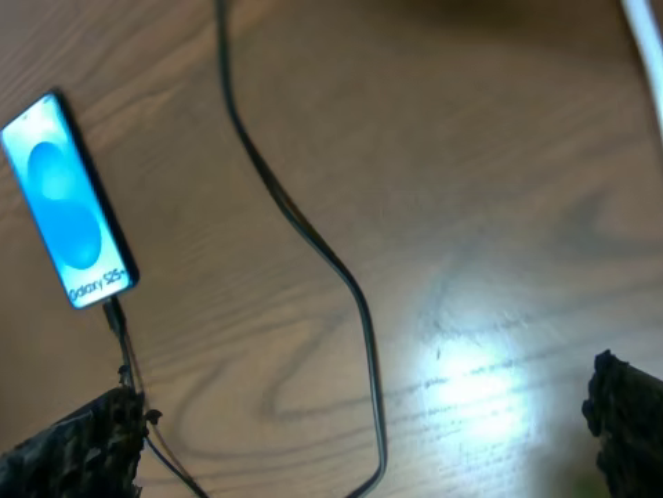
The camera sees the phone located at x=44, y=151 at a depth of 33.8 centimetres.
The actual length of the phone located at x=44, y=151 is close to 15.2 centimetres.
